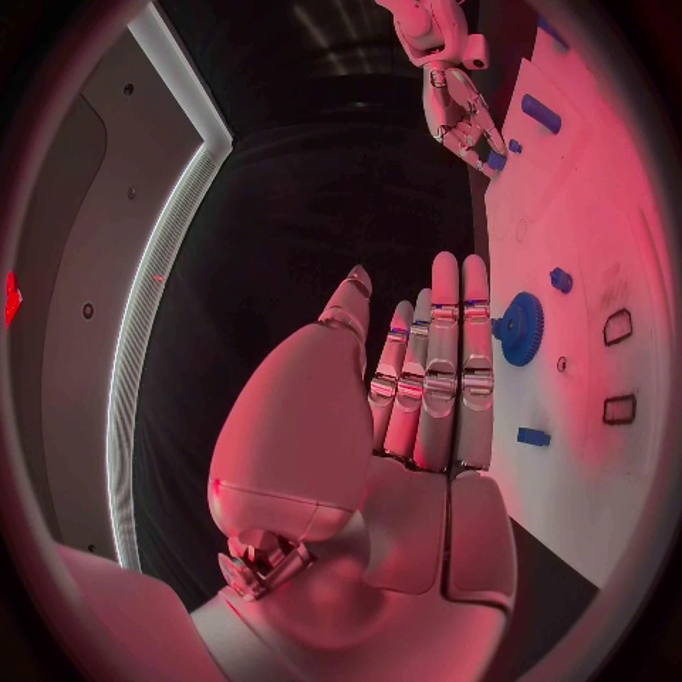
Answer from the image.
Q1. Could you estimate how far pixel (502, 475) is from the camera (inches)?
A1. around 5.5in

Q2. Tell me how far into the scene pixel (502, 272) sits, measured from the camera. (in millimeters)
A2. around 210mm

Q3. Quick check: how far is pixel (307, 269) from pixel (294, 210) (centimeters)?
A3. around 26.3cm

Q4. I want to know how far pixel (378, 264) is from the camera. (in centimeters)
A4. around 62.4cm

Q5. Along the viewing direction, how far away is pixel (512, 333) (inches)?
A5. around 6.0in

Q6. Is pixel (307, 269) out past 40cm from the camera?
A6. yes

